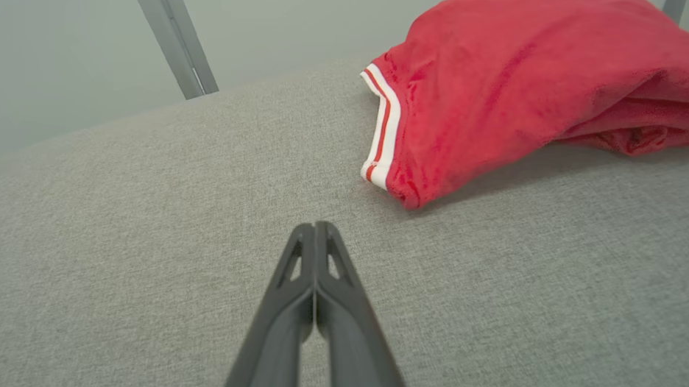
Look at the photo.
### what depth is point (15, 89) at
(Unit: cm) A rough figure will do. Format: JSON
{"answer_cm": 60}

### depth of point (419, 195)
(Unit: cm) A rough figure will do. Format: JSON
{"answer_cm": 21}

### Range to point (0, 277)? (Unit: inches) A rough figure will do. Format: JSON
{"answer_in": 9}

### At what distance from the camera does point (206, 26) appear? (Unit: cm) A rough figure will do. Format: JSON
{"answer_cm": 63}

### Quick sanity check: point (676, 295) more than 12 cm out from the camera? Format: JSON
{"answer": true}

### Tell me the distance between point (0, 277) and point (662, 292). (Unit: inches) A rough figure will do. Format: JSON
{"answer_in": 15}

